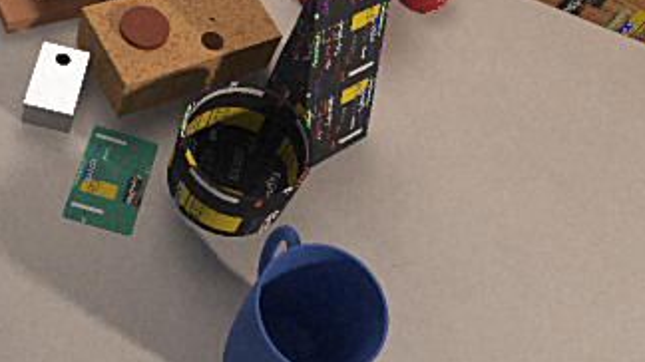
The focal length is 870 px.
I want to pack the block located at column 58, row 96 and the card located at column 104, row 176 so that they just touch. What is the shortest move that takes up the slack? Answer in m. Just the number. 0.016
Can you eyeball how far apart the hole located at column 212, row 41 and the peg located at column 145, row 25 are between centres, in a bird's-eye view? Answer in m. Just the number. 0.057
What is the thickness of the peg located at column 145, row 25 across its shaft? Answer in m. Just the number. 0.040
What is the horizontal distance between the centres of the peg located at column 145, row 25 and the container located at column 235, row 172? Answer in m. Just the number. 0.132
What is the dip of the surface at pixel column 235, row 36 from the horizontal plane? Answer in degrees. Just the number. 1
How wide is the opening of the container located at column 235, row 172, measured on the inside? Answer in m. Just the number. 0.097
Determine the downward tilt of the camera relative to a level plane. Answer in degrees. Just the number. 56
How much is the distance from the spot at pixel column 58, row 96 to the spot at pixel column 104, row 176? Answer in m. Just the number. 0.071
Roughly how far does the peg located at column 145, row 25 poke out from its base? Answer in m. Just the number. 0.007
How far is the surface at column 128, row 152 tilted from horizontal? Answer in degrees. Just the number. 0
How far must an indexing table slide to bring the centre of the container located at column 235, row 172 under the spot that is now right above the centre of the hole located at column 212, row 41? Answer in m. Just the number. 0.106
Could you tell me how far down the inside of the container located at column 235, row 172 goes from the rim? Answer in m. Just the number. 0.064
